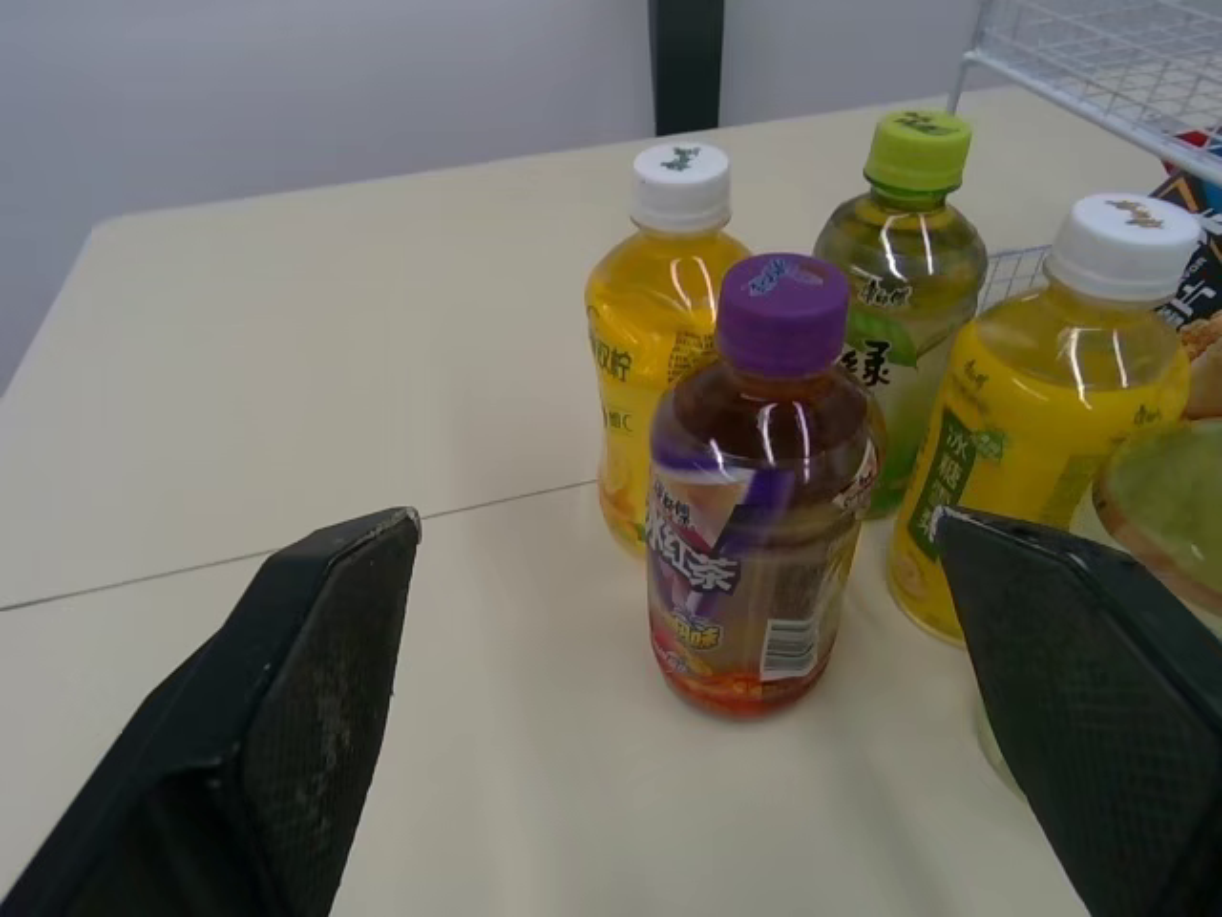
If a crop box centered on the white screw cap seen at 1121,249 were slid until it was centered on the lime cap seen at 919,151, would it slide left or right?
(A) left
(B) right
(A) left

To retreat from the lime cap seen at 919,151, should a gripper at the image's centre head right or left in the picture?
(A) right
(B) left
(B) left

